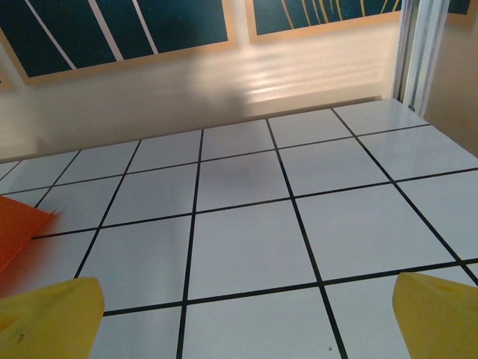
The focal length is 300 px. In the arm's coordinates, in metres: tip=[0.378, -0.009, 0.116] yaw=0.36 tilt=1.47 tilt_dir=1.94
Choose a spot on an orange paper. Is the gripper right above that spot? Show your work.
Orange paper: at (20, 220)
Spot straight below the gripper: below the picture
Error right in the picture: about -0.244 m
Error up in the picture: about 0.176 m
Picture right, in the arm's axes = (cos(yaw), sin(yaw)) = (cos(0.36), sin(0.36)) = (0.936, 0.352)
Picture up, in the arm's axes = (-sin(yaw), cos(yaw)) = (-0.352, 0.936)
Move = error right * picture right + error up * picture up = -0.244 * (0.936, 0.352) + 0.176 * (-0.352, 0.936) = (-0.290, 0.079) m
Target = tip + move = (0.378, -0.009) + (-0.290, 0.079) = (0.088, 0.070) m
Distance to move = sqrt((-0.290)^2 + 0.079^2) = 0.301 m
Lined up (within 0.02 m)? 0.301 >= 0.02, so no
